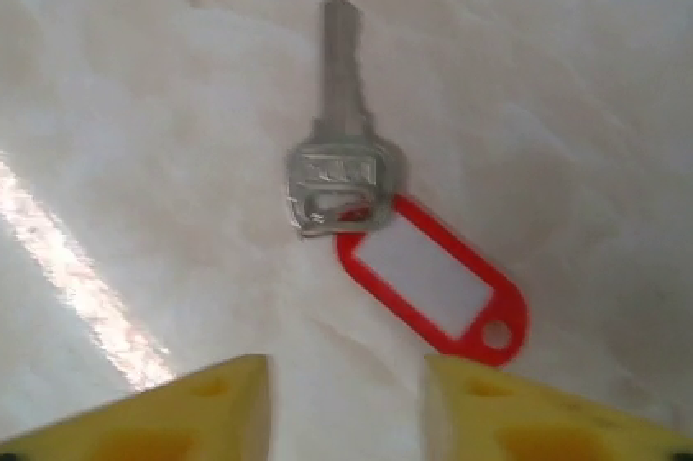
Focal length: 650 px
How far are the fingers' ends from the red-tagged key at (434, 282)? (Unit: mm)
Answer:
57mm.
